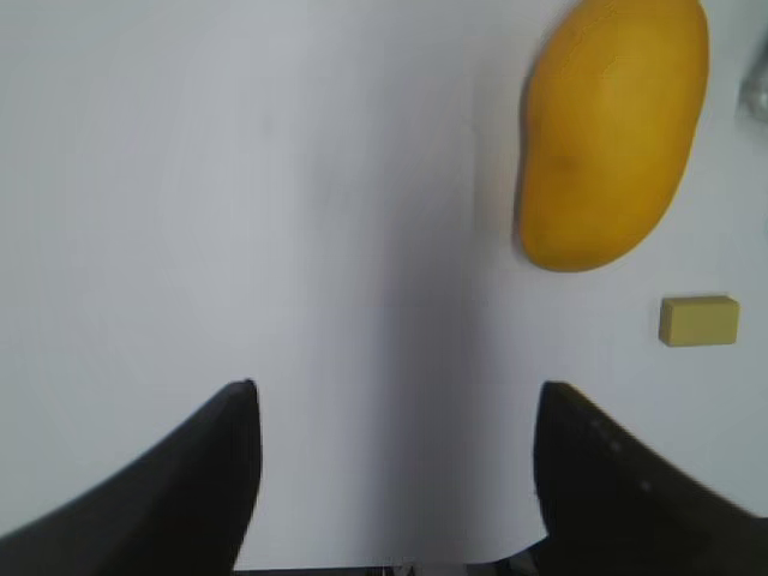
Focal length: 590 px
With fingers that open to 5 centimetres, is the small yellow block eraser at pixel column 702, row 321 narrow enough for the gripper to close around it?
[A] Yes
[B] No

[A] Yes

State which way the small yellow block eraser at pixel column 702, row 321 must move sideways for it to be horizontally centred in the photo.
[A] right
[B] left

[B] left

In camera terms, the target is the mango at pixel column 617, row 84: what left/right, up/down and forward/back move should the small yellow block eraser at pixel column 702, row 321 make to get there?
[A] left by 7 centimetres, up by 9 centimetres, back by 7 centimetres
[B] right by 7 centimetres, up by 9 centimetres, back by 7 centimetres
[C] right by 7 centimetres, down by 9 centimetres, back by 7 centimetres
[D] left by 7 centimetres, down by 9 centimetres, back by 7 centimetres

[A] left by 7 centimetres, up by 9 centimetres, back by 7 centimetres

